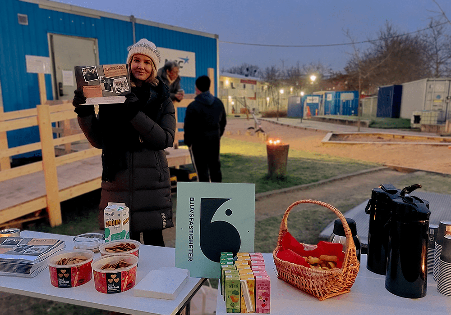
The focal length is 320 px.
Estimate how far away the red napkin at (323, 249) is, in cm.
143.8
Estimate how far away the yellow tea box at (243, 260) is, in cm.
136.4
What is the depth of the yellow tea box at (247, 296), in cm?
118.2
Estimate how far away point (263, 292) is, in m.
1.180
